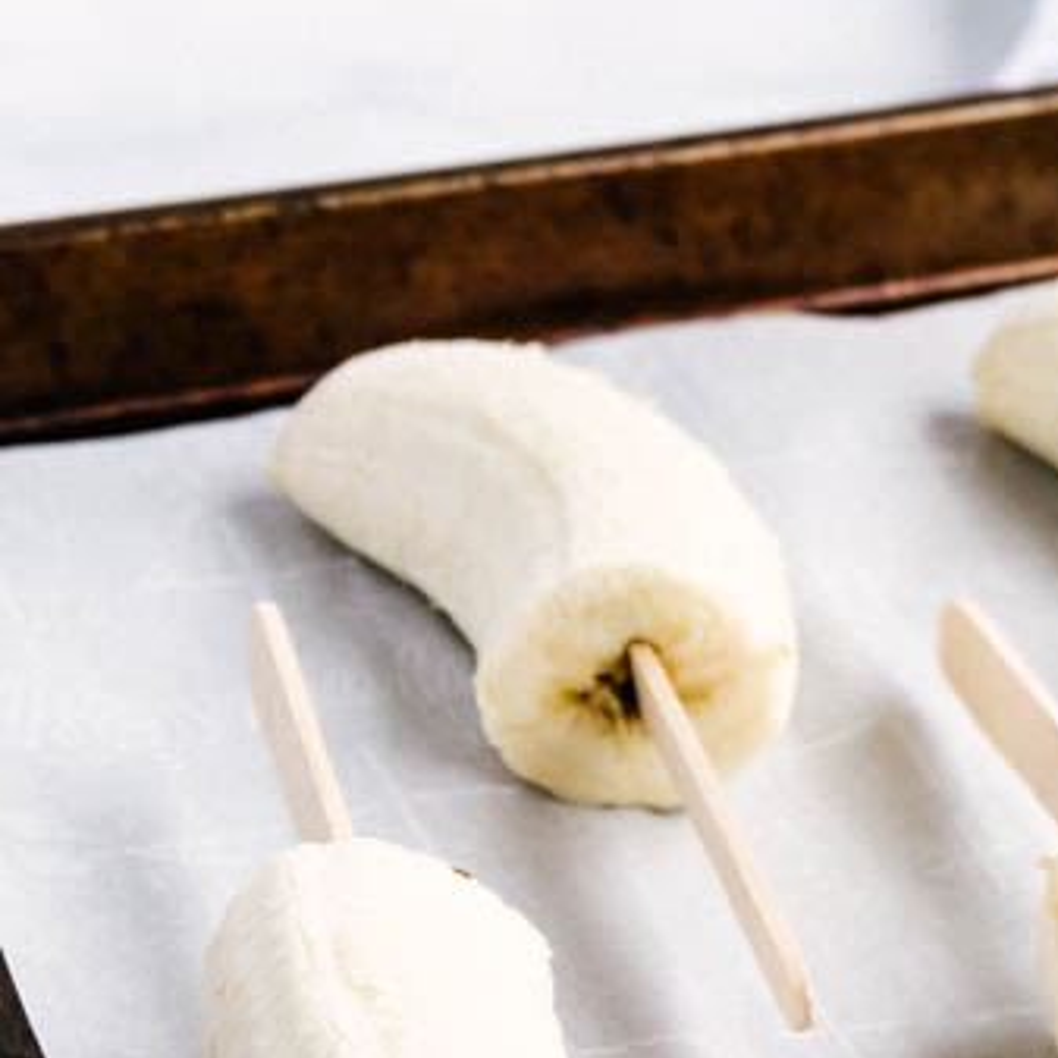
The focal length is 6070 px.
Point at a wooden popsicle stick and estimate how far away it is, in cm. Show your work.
Location: (720, 836)
Opposite edges: (629, 638), (808, 1028)
Span in the image = sqrt((808 - 629)^2 + (1028 - 638)^2) = 429 px
True span ≈ 5.5 cm
Depth = focal length * true span / span in the image = 6070 * 5.5 / 429 = 77.8 cm
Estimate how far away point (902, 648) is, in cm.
86.8
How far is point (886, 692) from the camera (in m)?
0.856
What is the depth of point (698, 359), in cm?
92.1
